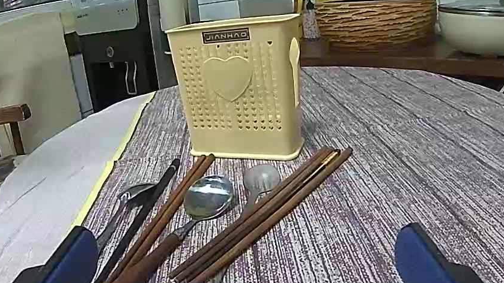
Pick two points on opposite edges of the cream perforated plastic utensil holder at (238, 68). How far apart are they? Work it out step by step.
Physical size ≈ 13.6 cm
Edges: (179, 88), (299, 87)
Size in the image = √((299 − 179)² + (88 − 87)²) = 120 px
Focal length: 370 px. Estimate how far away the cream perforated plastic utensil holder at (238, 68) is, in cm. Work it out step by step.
Distance from the camera = focal length × physical size / size in the image = 370 × 13.6 / 120 = 41.9 cm
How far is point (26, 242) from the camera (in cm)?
29.1
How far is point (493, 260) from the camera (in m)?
0.203
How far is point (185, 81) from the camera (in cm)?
41.6
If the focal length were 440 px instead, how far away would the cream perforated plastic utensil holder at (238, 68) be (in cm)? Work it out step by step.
Distance from the camera = focal length × physical size / size in the image = 440 × 13.6 / 120 = 49.9 cm
